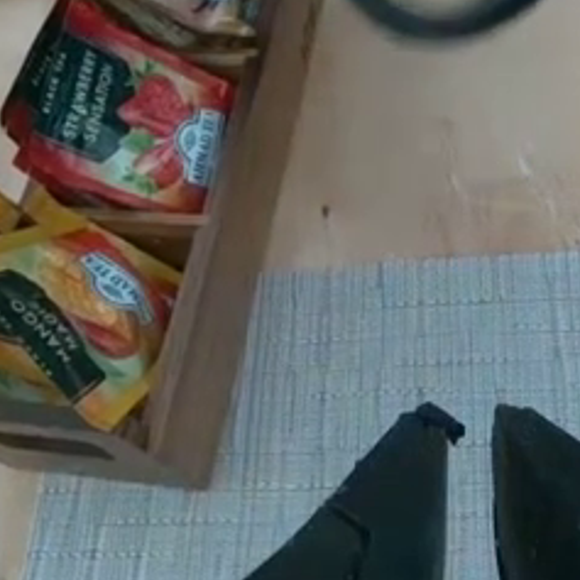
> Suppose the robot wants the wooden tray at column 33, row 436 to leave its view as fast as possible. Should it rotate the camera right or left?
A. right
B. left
A.
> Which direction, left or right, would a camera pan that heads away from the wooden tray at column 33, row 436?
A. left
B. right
B.
